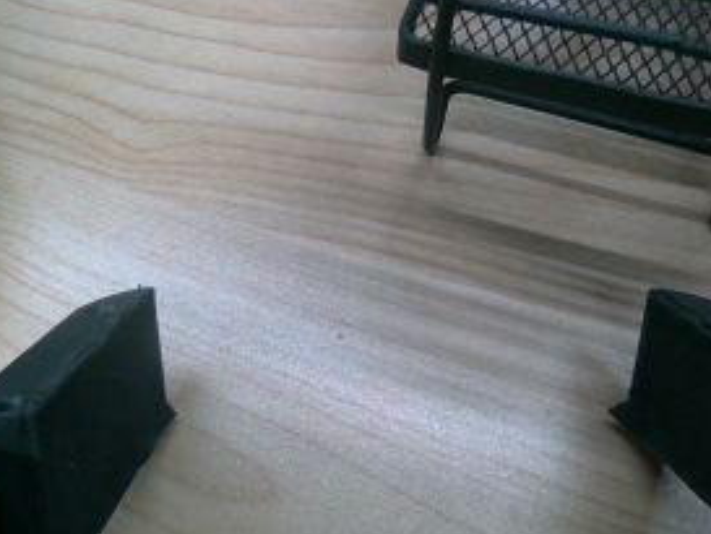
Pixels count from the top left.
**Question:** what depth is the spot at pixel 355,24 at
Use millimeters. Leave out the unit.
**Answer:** 150

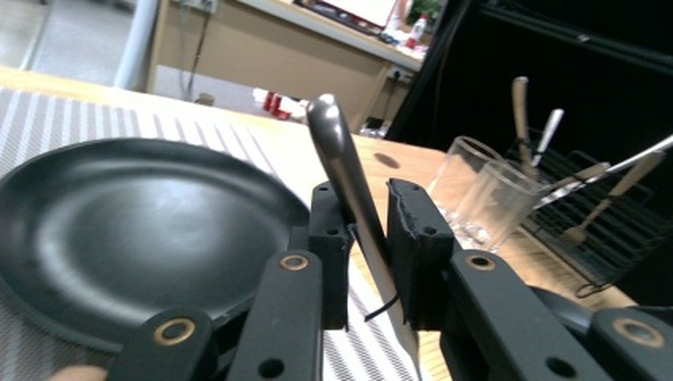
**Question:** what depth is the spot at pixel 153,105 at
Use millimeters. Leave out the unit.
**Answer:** 411

